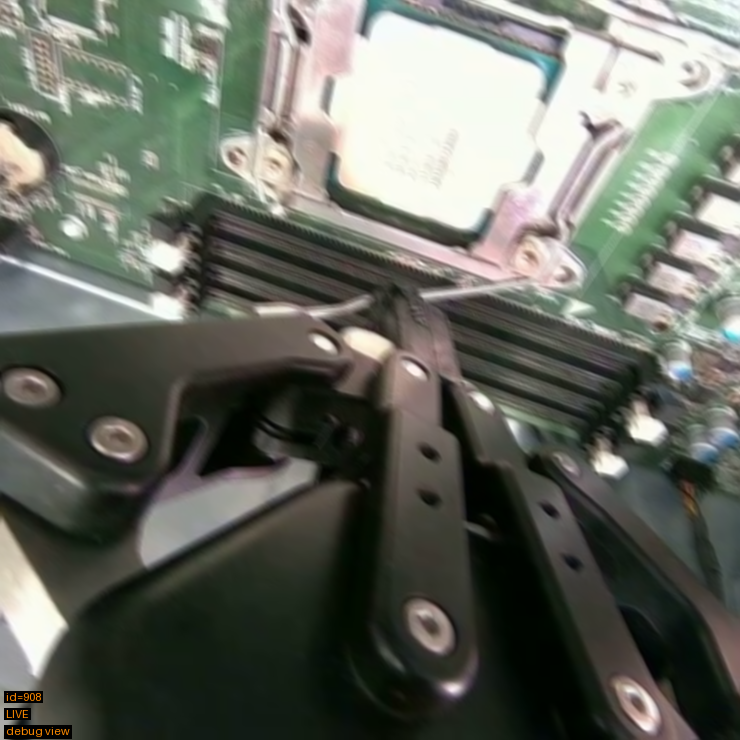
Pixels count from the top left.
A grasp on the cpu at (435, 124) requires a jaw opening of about 5 cm.
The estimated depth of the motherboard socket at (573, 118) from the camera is 13 cm.
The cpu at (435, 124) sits 14 cm from the camera.
